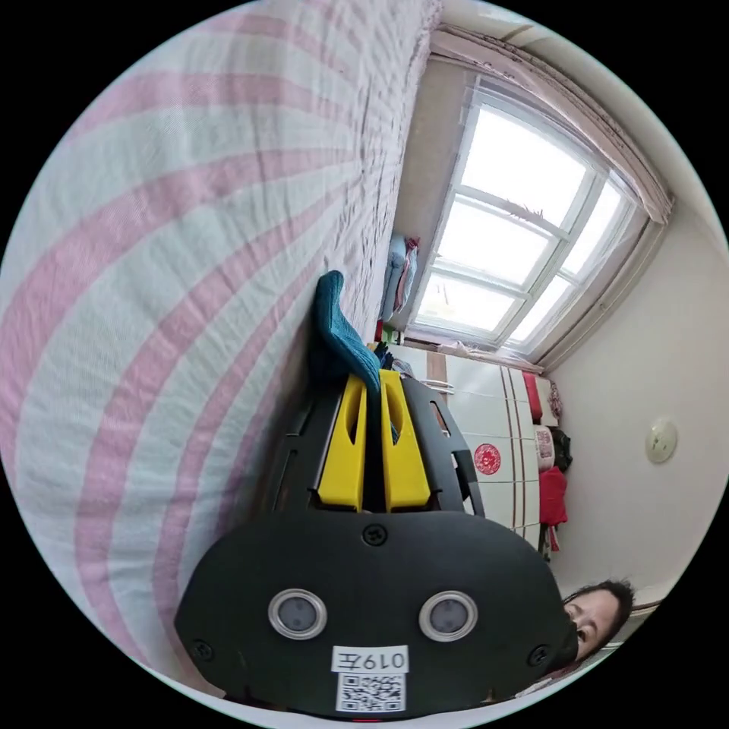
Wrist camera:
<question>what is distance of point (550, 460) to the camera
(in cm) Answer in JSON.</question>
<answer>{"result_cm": 201}</answer>
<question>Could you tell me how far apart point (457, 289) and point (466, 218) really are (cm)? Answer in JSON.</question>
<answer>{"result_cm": 98}</answer>
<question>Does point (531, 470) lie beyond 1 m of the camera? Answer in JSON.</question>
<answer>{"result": true}</answer>
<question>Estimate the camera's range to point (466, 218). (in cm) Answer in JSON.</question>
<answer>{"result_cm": 176}</answer>
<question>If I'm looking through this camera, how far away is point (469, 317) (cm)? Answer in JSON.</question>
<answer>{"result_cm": 294}</answer>
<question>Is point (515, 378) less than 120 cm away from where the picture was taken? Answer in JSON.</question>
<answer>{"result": false}</answer>
